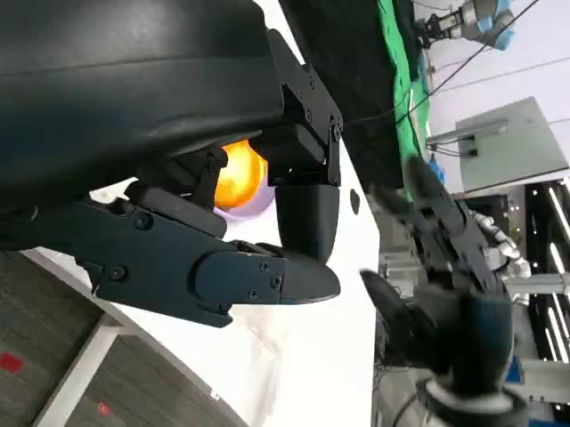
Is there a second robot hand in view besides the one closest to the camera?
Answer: Yes, on the right.
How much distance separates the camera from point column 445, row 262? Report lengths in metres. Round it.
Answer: About 0.24 m
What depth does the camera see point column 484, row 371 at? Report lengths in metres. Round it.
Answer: About 0.22 m
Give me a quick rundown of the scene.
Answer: A black robot hand is close to the camera, over a table with a bright rounded item in a bowl-like container partly hidden behind the fingers. A second dark robot hand is blurred on the right. Behind them is an indoor space with dark and green fabric, other robotic equipment and bright strip lights.
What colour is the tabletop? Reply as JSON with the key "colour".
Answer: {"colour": "white"}
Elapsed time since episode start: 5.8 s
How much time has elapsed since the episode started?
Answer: 5.8 s have elapsed since the episode started.
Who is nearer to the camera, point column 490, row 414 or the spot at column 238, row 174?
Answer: Point column 490, row 414
